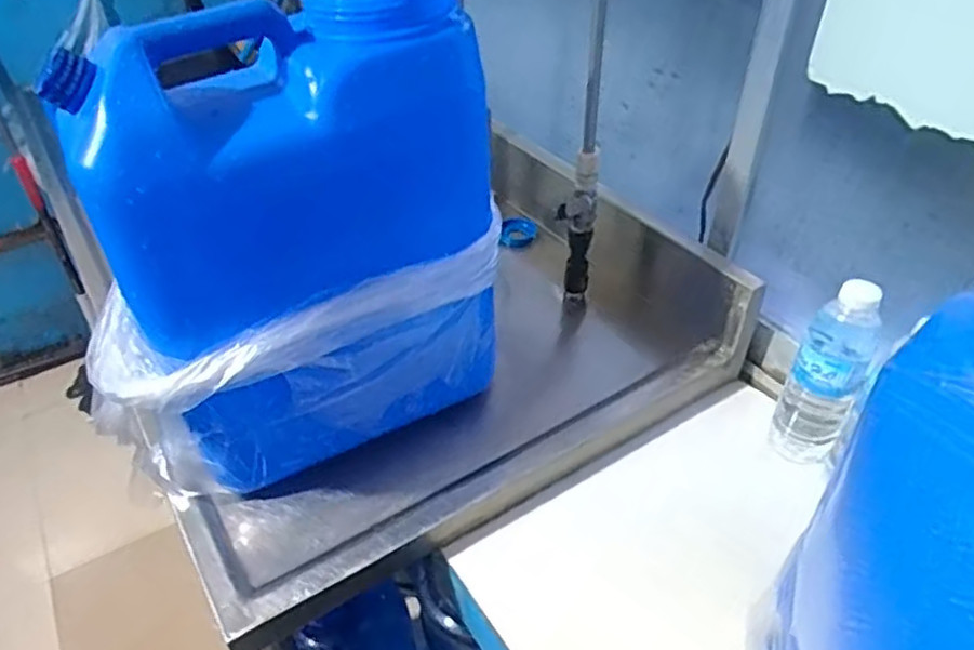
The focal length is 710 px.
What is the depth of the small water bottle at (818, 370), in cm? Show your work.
Edges: (872, 282), (789, 459)
Physical span ≈ 18.8 cm
Span in the image = √((872 − 789)² + (459 − 282)²) = 195 px
Depth = focal length × physical span / span in the image = 710 × 18.8 / 195 = 68.5 cm
